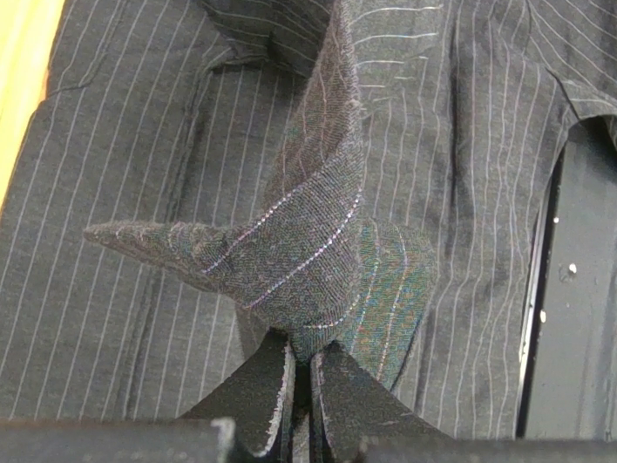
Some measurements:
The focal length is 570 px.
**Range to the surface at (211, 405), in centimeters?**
Around 8.4 centimeters.

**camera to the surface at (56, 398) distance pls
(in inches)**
The depth is 12.6 inches.

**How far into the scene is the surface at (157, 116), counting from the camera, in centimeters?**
Somewhere near 36.0 centimeters.

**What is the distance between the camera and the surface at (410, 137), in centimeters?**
Around 40.0 centimeters.

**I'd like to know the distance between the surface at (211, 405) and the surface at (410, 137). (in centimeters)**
~34.0 centimeters

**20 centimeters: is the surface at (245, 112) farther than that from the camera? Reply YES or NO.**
YES

